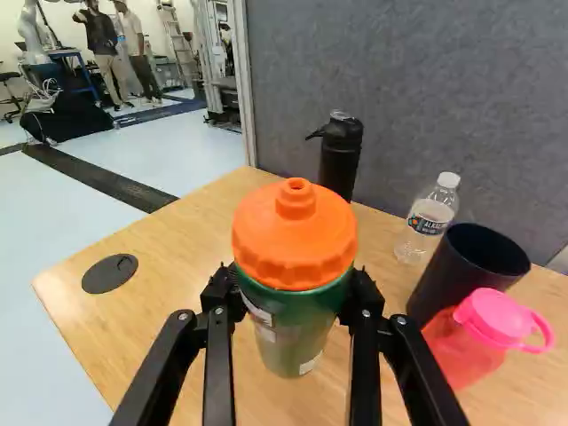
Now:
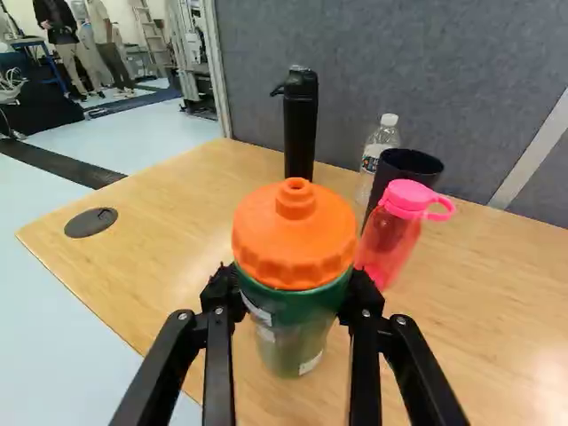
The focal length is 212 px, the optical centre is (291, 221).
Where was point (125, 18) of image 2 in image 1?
[156, 31]
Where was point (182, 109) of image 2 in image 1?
[205, 121]
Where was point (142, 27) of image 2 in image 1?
[171, 39]
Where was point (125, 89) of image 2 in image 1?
[153, 99]
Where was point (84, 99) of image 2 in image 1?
[117, 108]
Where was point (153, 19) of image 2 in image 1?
[182, 32]
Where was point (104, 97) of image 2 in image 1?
[133, 106]
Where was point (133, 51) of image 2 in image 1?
[162, 62]
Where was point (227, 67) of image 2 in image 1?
[257, 98]
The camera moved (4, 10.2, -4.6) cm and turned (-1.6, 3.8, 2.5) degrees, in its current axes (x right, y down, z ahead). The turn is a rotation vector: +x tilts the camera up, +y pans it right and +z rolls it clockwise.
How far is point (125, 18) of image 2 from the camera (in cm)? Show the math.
Same point in image 1: (156, 31)
Lens distortion: too large to triangulate
Estimated depth ≈ 453.1 cm
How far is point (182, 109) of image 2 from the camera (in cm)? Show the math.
Same point in image 1: (205, 121)
Lens distortion: small
Corrected for the turn = (205, 121) rotated by (1.6, -3.8, -2.5) degrees = (182, 115)
Disparity in y = 115 - 109 = 6 px, too small to triangulate
Estimated depth ≈ 332.6 cm
